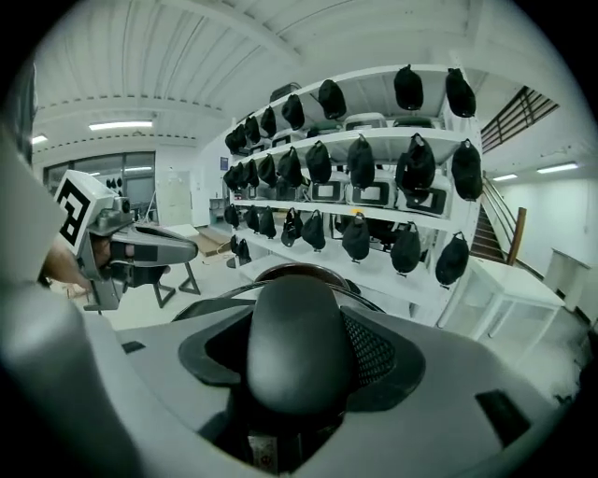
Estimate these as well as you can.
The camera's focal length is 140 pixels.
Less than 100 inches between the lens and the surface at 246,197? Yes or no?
yes
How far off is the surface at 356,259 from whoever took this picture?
30.8 inches
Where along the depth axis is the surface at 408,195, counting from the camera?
20.9 inches
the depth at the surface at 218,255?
97.0 inches
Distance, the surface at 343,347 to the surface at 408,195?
28.0 inches
